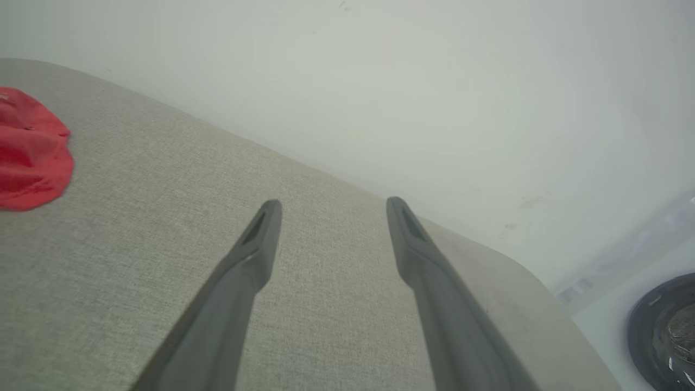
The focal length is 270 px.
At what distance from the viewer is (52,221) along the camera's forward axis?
0.611ft

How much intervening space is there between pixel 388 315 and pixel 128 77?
67.2 cm

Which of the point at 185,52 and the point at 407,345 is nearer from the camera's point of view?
the point at 407,345

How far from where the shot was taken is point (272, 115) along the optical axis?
23.55 inches

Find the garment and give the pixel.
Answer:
(30, 152)

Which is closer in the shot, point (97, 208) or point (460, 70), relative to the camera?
point (97, 208)

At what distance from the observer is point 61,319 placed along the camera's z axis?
150 millimetres

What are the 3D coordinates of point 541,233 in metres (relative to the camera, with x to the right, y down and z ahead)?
(0.656, 0.155, 0.867)

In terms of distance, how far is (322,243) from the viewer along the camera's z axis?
12.40 inches

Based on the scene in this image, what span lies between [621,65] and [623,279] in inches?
34.59

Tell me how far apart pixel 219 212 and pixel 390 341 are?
215 millimetres

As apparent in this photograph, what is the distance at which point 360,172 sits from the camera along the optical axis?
2.276ft

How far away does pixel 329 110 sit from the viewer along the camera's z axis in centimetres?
60.2

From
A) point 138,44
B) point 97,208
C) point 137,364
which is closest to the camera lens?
point 137,364

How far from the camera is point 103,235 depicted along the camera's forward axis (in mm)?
199

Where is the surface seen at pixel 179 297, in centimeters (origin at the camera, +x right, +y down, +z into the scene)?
(-12.3, 8.2, 19.2)

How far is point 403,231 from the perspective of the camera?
0.281 feet

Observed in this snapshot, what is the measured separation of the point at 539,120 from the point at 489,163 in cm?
15.7
